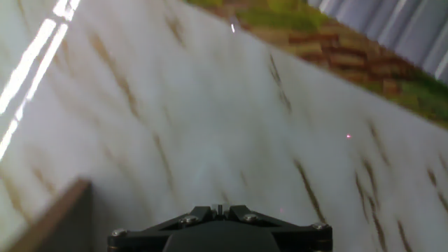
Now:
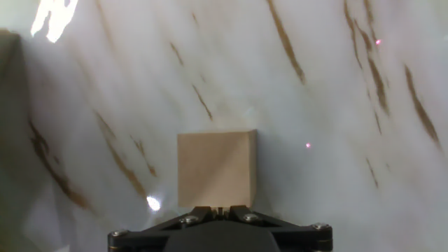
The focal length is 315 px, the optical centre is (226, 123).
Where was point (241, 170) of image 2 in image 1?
out of view
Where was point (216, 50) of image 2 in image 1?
[260, 203]
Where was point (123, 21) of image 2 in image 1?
[185, 177]
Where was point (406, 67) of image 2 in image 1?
[400, 225]
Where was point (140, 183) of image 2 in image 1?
out of view
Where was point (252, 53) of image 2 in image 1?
[288, 208]
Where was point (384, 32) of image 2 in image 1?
[385, 199]
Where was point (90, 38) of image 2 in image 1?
[156, 189]
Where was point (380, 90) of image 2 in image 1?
[383, 241]
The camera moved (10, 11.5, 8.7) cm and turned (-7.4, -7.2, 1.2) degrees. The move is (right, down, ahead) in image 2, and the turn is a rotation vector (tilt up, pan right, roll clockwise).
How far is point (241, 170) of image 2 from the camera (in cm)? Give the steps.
Match in image 1: out of view, so can't triangulate
Depth ≈ 20.4 cm
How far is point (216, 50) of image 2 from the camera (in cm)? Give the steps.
Match in image 1: (260, 203)
Lens distortion: small
With the camera's turn undone = (260, 203) rotated by (7.4, 7.2, -1.2) degrees = (301, 161)
Disparity in y = 161 - 50 = 111 px
Pixels from centre = 161 - 123 = 38 px
Depth = (focal length × move down - pixels from centre × move ahead) / disparity = (315 × 11.5 - 38 × 8.7) / 111 = (3622.5 - 330.6) / 111 = 3291.9 / 111 = 29.7 cm
